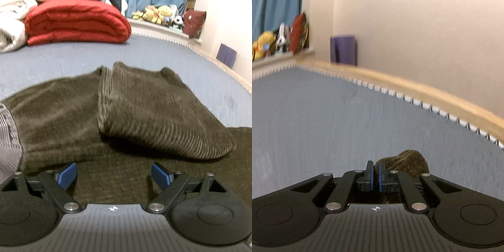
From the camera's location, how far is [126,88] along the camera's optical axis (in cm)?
29.0

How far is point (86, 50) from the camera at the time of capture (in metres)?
0.56

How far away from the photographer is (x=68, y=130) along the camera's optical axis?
195 mm

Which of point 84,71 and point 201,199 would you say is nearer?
point 201,199

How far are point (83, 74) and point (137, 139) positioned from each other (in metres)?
0.26

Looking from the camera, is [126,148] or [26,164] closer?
[26,164]

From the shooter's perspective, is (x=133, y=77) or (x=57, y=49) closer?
(x=133, y=77)

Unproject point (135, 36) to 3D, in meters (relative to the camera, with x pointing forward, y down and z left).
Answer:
(1.032, -0.726, -0.091)

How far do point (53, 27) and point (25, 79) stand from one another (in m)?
0.47

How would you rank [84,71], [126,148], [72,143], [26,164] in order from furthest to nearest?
[84,71] > [126,148] > [72,143] > [26,164]

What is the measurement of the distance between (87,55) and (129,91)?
1.145ft

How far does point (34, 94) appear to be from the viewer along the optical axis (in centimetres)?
23.9

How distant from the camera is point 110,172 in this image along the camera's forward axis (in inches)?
6.76

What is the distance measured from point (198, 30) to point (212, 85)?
115.3 cm

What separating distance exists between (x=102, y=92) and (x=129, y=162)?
0.16 metres

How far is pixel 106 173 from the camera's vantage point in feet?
0.56

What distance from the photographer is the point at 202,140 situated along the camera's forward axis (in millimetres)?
204

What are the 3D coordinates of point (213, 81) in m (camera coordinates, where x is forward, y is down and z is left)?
(0.612, -0.223, -0.442)

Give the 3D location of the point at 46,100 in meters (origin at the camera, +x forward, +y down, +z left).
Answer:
(0.235, -0.046, 0.143)

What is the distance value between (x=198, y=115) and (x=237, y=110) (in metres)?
0.35

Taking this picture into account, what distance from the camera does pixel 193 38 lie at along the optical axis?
1.28 meters

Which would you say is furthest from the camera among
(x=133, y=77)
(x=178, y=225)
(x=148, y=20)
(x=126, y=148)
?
(x=148, y=20)

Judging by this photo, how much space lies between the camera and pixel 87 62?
454 millimetres
